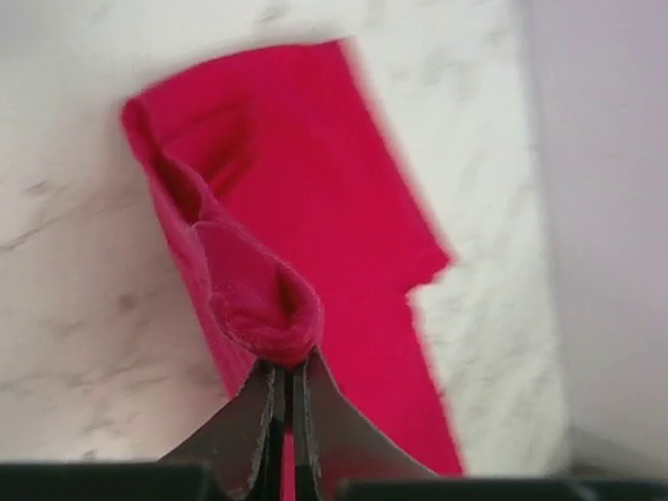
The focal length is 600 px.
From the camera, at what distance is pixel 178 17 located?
30.0cm

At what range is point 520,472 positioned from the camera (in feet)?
2.50

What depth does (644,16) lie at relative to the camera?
1.579 feet

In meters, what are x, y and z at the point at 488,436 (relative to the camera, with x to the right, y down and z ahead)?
(0.172, 0.208, 0.668)

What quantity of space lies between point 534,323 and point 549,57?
30.1 cm

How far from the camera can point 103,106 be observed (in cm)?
27.9

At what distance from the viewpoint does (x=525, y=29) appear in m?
0.55

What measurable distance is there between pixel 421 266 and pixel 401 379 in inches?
3.71

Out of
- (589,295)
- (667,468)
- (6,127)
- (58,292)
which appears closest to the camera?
(6,127)

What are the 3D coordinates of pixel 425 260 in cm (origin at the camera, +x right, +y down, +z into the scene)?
(7.3, 0.9, 49.0)

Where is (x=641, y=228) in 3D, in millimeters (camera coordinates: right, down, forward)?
(294, -20, 594)

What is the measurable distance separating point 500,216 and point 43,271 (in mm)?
439

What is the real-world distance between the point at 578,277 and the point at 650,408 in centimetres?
20.3

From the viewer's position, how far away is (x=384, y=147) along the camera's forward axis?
0.43 meters

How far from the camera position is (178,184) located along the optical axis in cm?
29.5

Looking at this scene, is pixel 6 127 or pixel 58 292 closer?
pixel 6 127

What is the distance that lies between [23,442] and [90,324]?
0.07 m

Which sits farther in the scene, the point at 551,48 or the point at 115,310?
the point at 551,48

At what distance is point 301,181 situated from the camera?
374 millimetres

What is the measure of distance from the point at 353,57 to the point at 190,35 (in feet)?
0.42

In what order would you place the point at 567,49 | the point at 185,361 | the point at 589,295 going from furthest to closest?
the point at 589,295
the point at 567,49
the point at 185,361

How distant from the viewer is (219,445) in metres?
0.08

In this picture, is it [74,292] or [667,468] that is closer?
[74,292]
